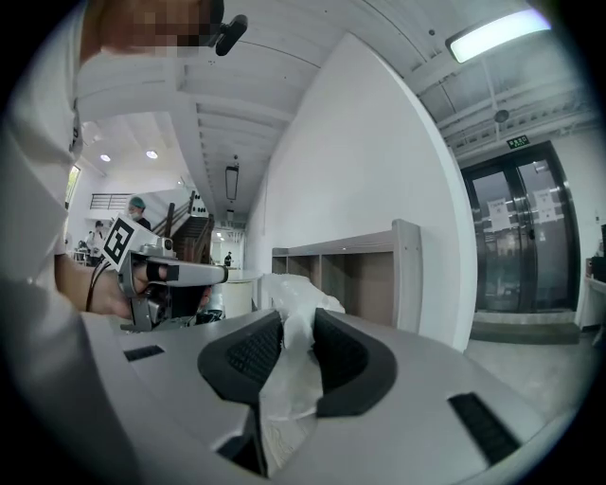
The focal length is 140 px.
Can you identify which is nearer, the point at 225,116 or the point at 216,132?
the point at 225,116

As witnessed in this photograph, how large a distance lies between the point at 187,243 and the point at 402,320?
3026 mm

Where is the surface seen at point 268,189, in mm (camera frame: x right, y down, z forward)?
(-533, -719, 1994)

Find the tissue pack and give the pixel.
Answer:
(287,309)

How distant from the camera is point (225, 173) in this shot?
1.960 meters

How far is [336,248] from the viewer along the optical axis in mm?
581

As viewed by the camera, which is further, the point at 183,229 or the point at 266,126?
the point at 183,229

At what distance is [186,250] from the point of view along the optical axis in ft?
7.088

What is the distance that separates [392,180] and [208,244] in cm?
475.7

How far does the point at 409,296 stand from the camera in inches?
9.55

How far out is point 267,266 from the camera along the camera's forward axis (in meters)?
1.696

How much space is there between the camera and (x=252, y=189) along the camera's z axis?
10.672ft

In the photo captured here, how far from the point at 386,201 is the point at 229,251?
19.934 ft

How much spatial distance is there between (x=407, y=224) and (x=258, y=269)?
221.9 cm

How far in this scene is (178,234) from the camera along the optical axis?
3.974 m

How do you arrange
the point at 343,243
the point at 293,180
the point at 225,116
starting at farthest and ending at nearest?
the point at 225,116 → the point at 293,180 → the point at 343,243

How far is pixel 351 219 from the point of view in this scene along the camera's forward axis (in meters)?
0.533

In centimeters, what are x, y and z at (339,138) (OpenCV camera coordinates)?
(17.1, -49.9, 61.8)
